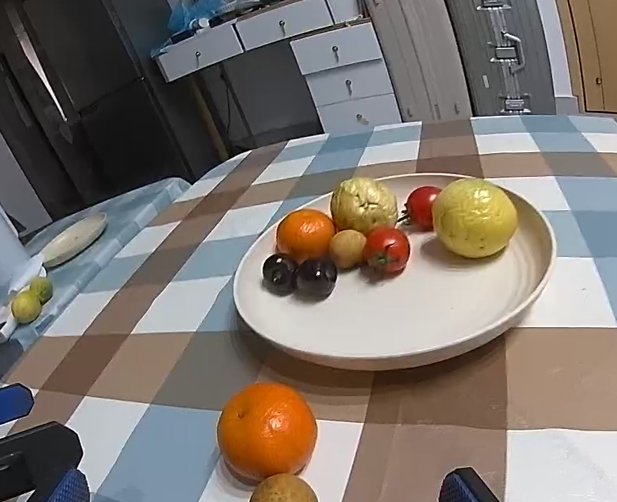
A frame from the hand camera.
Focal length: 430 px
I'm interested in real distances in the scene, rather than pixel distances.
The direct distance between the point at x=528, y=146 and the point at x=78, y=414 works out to 48.8 centimetres.
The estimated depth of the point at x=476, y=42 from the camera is 158.3 centimetres.
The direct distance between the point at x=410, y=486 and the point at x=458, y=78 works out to 193.3 centimetres.
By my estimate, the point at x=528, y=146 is 41.7 centimetres from the camera.
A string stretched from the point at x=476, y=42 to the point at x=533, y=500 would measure 187.6 centimetres.
